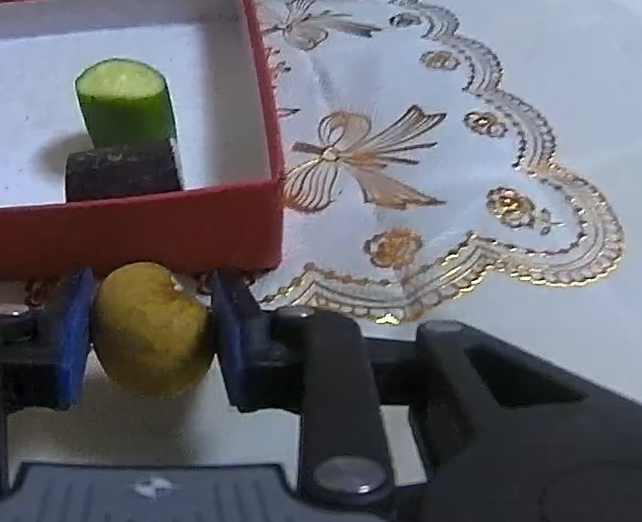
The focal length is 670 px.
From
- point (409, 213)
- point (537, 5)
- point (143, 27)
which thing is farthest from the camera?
point (537, 5)

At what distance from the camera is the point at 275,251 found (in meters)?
0.20

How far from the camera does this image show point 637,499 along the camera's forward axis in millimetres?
59

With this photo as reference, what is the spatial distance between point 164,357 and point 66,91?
0.649 feet

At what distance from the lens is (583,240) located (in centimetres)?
21.4

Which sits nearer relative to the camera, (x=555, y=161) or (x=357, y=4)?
(x=555, y=161)

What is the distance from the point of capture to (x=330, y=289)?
0.20 meters

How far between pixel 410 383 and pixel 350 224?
127mm

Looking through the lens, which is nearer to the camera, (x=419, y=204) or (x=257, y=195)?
(x=257, y=195)

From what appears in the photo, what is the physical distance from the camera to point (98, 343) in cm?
12.3

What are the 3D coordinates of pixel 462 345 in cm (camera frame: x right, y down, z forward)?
(2.0, 1.2, 9.4)

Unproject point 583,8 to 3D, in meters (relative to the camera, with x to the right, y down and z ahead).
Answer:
(0.159, -0.134, 0.354)

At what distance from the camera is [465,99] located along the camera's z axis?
27.7 cm

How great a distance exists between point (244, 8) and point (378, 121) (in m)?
0.09

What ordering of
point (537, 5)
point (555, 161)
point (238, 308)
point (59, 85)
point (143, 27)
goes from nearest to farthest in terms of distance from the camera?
1. point (238, 308)
2. point (555, 161)
3. point (59, 85)
4. point (143, 27)
5. point (537, 5)

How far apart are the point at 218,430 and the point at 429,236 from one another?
92 mm

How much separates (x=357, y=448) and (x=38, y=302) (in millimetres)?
147

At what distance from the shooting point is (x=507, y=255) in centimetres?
20.8

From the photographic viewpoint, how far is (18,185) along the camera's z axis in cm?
22.9

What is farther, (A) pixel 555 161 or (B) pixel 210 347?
(A) pixel 555 161

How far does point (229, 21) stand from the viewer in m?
0.33

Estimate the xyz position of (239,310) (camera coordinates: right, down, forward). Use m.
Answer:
(-0.014, 0.009, 0.116)

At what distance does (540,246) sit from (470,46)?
0.464 ft
